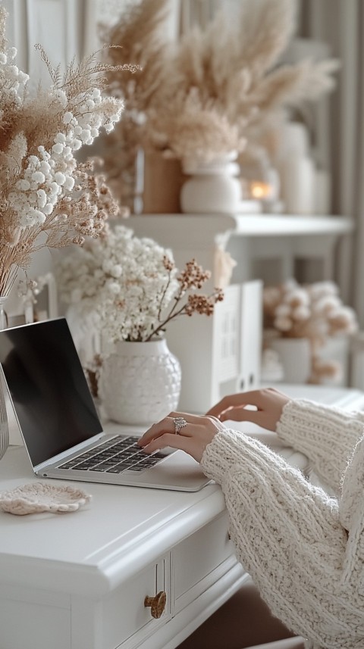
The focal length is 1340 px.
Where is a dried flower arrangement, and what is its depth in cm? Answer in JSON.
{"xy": [130, 287], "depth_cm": 255.5}
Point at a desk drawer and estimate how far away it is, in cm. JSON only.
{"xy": [201, 560], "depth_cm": 223.3}
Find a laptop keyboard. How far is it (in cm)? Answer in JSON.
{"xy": [114, 457], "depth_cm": 232.1}
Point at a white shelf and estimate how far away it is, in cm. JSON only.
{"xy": [244, 225], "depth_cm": 304.5}
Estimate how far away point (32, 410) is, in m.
2.278
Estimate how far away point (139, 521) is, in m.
2.027
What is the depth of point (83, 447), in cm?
238.8
